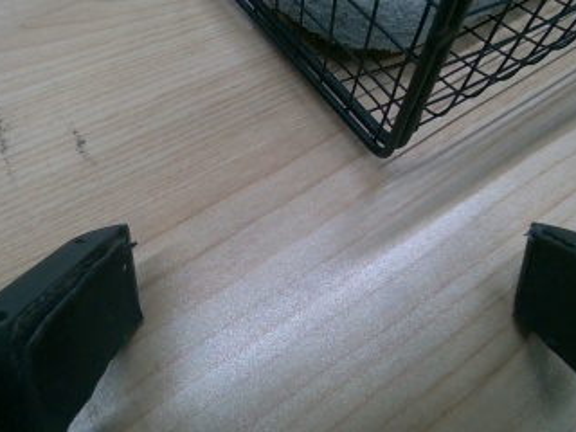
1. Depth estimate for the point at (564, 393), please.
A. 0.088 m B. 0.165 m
A. 0.088 m
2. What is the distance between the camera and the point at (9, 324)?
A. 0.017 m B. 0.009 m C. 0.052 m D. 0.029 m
C. 0.052 m
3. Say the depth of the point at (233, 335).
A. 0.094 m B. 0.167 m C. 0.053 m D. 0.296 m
A. 0.094 m
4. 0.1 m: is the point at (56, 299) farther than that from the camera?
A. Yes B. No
B. No
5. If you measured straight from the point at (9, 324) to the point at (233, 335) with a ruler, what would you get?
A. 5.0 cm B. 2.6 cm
A. 5.0 cm
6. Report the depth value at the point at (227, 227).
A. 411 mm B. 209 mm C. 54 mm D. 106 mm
D. 106 mm
